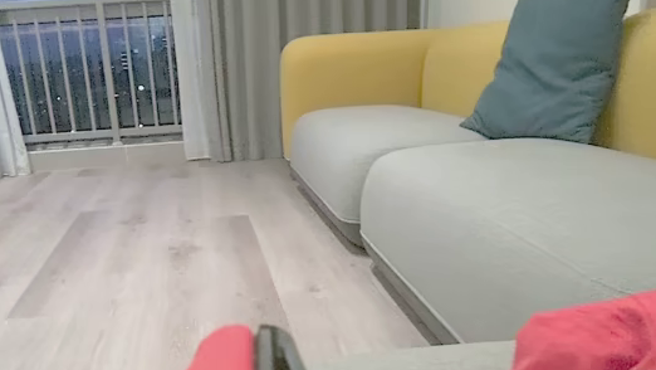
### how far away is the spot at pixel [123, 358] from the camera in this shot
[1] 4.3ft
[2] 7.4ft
[1] 4.3ft

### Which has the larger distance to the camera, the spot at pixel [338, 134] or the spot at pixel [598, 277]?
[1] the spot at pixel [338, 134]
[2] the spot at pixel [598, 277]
[1] the spot at pixel [338, 134]

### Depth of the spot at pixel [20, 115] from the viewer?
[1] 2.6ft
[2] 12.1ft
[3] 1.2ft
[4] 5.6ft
[2] 12.1ft

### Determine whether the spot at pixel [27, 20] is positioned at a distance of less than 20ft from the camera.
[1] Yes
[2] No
[1] Yes

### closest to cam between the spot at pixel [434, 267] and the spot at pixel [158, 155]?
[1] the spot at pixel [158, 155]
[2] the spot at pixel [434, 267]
[2] the spot at pixel [434, 267]

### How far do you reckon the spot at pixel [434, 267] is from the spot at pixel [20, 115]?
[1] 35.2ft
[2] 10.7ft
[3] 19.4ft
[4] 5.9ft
[2] 10.7ft

